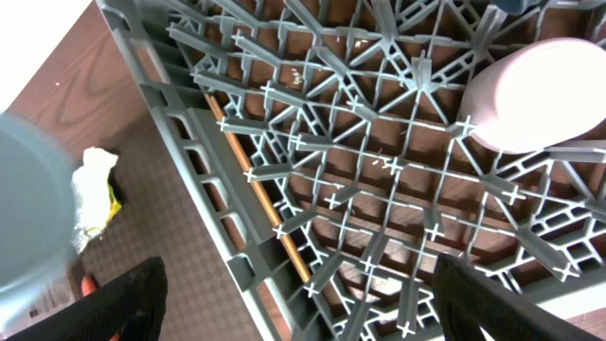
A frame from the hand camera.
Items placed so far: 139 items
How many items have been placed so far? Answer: 139 items
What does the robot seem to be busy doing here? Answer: Loading or unloading a rack
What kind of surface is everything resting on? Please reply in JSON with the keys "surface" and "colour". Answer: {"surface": "wood-look surface", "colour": "brown"}
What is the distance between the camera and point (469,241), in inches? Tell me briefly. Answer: From the viewpoint of this photo, point (469,241) is 10.7 inches away.
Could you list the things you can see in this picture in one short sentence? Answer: I can see a grey rack, a pale pink rounded item, a blurry light blue object, a small white and yellow item, something red and two dark gripper fingers.
